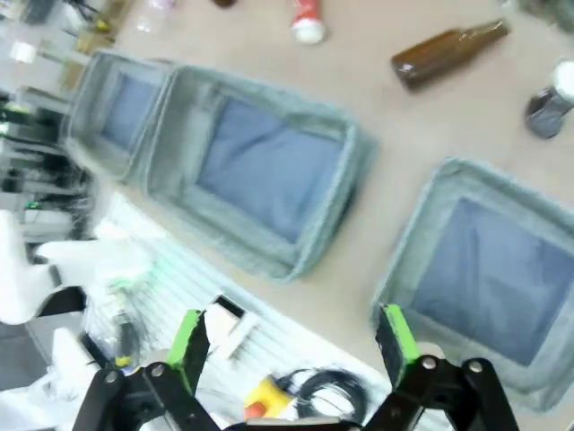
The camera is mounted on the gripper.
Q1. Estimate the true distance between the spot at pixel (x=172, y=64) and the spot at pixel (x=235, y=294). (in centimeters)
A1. 49.7 centimeters

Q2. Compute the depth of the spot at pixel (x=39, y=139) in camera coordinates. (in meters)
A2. 1.614 meters

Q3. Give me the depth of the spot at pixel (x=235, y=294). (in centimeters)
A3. 66.0 centimeters

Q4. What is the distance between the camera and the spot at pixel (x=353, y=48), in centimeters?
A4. 43.4 centimeters

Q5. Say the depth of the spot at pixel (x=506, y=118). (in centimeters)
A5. 34.7 centimeters

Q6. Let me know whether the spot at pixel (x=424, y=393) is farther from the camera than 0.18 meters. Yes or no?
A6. no

